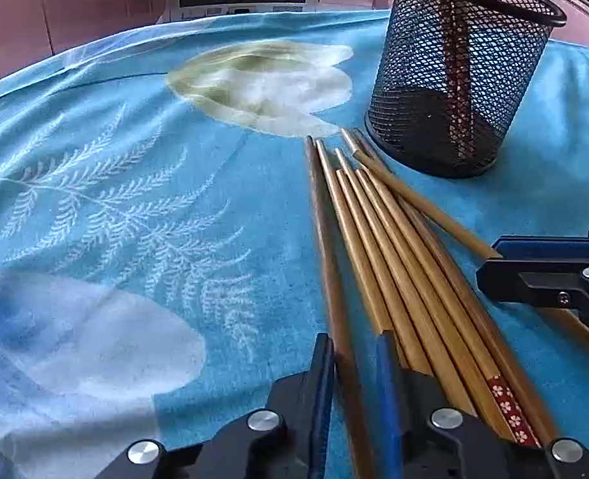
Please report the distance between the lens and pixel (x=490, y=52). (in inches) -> 5.4 in
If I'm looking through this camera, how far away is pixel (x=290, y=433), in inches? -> 3.0 in
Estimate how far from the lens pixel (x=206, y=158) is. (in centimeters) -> 19.0 cm
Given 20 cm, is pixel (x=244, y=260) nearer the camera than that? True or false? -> true
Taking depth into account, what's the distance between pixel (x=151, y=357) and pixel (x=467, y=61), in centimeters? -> 17.0 cm
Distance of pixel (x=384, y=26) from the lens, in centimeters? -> 29.6 cm
